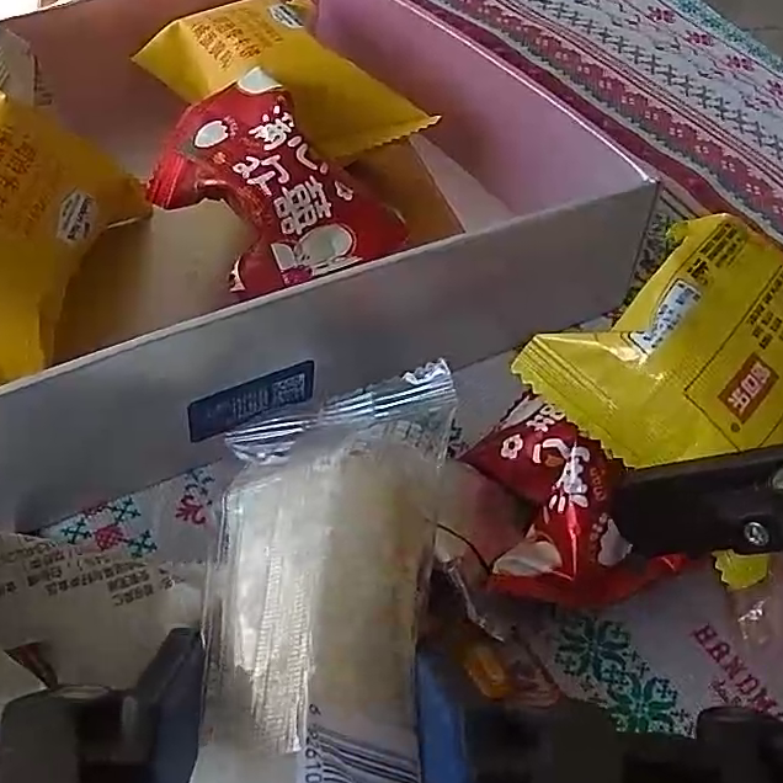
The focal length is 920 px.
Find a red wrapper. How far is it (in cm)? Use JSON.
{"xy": [569, 559], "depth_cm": 17.8}
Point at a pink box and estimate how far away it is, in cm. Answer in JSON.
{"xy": [104, 442], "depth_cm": 19.8}
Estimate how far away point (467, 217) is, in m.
0.288
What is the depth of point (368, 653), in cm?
14.6
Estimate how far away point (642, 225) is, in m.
0.239
